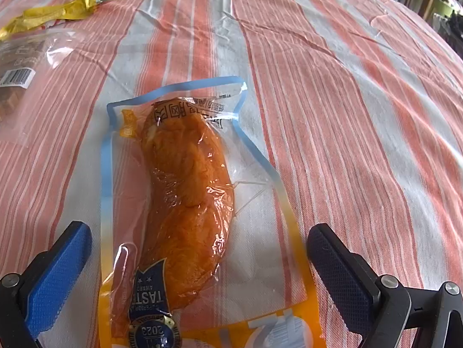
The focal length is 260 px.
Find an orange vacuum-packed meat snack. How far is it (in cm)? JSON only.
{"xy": [188, 205], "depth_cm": 10.2}
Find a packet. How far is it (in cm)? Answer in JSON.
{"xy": [9, 82], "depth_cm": 15.4}
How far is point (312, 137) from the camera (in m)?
0.145
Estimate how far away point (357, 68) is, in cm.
19.0
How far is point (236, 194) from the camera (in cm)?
12.4
